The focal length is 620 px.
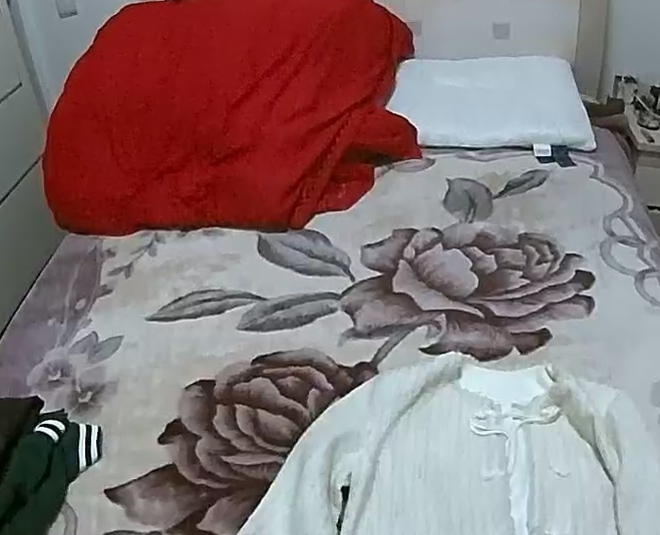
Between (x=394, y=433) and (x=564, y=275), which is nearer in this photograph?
(x=394, y=433)

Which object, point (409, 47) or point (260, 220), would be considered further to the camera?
point (409, 47)

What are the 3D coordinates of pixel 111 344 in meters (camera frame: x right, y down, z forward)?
(-0.408, 0.130, 1.100)

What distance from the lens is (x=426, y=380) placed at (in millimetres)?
931

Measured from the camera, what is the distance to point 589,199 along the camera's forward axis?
1.330 meters

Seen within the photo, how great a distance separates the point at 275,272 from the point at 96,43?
0.886 m

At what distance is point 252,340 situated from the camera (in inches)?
41.71

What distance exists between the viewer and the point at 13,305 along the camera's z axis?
1902mm

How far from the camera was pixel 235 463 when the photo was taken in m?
0.860

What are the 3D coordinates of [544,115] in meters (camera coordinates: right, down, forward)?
(0.541, -0.411, 1.516)

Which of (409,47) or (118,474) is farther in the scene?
(409,47)

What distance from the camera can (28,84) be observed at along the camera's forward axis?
1922 mm

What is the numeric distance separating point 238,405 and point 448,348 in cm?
35.7

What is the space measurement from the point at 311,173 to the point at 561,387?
27.66 inches

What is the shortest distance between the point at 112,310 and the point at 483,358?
0.713m

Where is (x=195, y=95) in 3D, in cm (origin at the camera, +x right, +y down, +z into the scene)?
(-31.3, -40.3, 137.6)

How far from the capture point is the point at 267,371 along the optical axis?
3.276ft

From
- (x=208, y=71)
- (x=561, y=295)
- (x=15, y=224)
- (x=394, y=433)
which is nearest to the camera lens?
(x=394, y=433)

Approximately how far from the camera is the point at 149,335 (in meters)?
1.102

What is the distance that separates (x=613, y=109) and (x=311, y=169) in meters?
0.939

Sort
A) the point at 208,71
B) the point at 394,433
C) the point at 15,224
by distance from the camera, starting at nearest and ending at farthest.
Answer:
the point at 394,433 → the point at 208,71 → the point at 15,224

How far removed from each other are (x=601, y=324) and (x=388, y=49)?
0.942 meters

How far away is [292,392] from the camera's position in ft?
3.145
